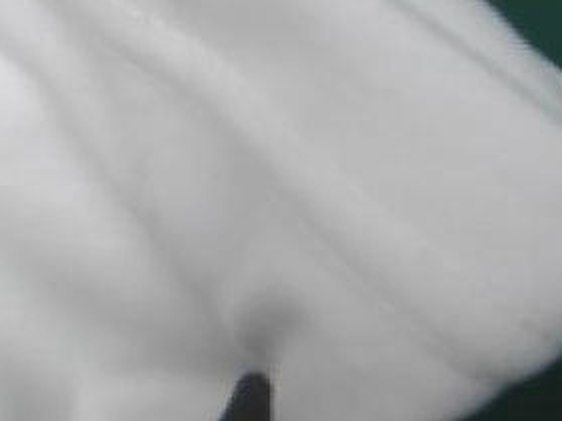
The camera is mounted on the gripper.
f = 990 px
> Depth estimate for the spot at (55, 91), please. In inches, please. No need to be exact. Return JSON.
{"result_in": 5}
> Camera-to-spot at (528, 405) range, in inches? No need to be exact. Return JSON.
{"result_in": 6}
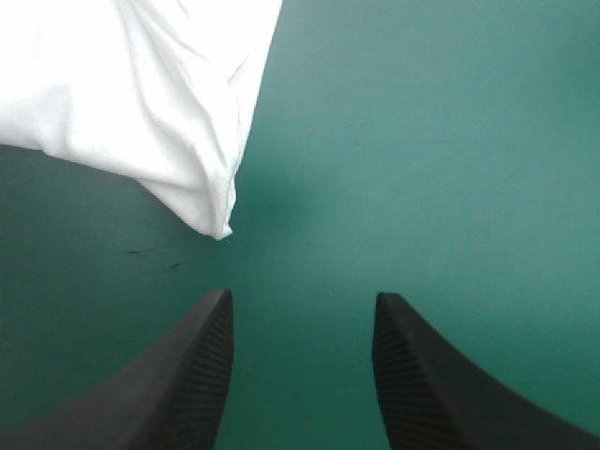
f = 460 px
> Depth estimate for the spot at (284, 337), please. In inches, please. No need to be exact. Return JSON.
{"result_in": 9}
> Camera-to-spot at (469, 263) range, in inches? No need to be exact. Return JSON.
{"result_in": 9}
